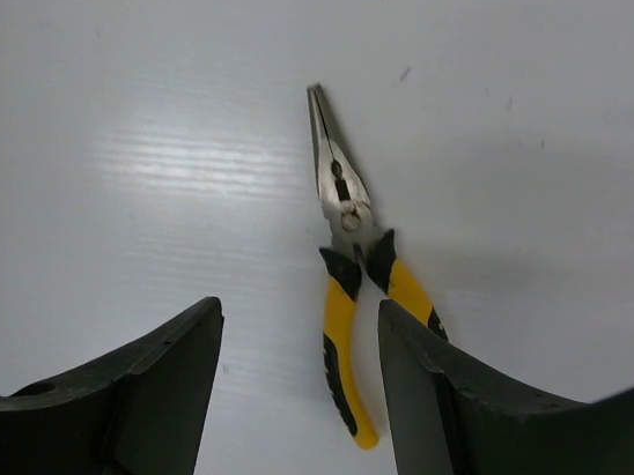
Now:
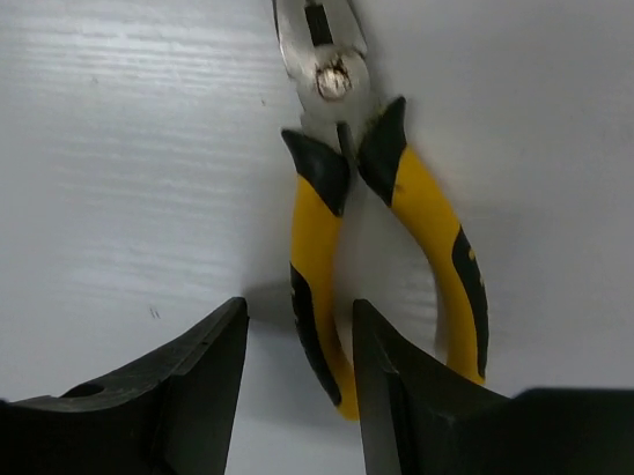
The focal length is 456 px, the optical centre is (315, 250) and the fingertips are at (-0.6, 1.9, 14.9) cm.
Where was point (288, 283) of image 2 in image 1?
[321, 347]
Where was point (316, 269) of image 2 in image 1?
[340, 335]
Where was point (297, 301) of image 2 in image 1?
[327, 358]
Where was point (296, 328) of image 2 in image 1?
[326, 378]
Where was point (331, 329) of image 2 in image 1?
[350, 377]
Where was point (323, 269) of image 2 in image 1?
[344, 336]
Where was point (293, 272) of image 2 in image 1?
[324, 337]
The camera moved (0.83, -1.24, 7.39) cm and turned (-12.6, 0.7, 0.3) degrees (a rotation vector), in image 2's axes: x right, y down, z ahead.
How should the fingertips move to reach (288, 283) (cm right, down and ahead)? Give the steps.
Same point in image 1: (321, 347)
Lens distortion: small
Without the rotation = (321, 347) rotated by (12.6, -0.7, -0.3) degrees = (316, 245)
Parallax in y = 245 - 283 = -38 px
Pixels from centre = 245 - 250 = -5 px
Depth = (focal length * move down - pixels from centre * move ahead) / parallax = (456 * (-1.24) - (-5) * 7.39) / (-38) = (-565.44 - (-36.95)) / (-38) = -528.49 / (-38) = 13.9 cm
Right of the camera = (x - centre x) * depth / focal length = (288 - 315) * 13.9 / 456 = -0.8 cm
Down from the camera = (y - centre y) * depth / focal length = (283 - 250) * 13.9 / 456 = 1.0 cm
Offset = (right, down, depth) - fingertips = (-0.8, 1.0, 13.9) - (-0.6, 1.9, 14.9) = (-0.2, -0.9, -1.0) cm
Is that point where the fingertips would close? maybe
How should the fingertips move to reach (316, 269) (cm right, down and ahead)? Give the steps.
Same point in image 1: (340, 335)
Lens distortion: small
Without the rotation = (340, 335) rotated by (12.6, -0.7, -0.3) degrees = (334, 234)
Parallax in y = 234 - 269 = -35 px
Pixels from centre = 234 - 250 = -16 px
Depth = (focal length * move down - pixels from centre * move ahead) / parallax = (456 * (-1.24) - (-16) * 7.39) / (-35) = (-565.44 - (-118.24)) / (-35) = -447.2 / (-35) = 12.8 cm
Right of the camera = (x - centre x) * depth / focal length = (316 - 315) * 12.8 / 456 = 0.0 cm
Down from the camera = (y - centre y) * depth / focal length = (269 - 250) * 12.8 / 456 = 0.5 cm
Offset = (right, down, depth) - fingertips = (0.0, 0.5, 12.8) - (-0.6, 1.9, 14.9) = (0.6, -1.4, -2.1) cm
Is that point where the fingertips would close? no
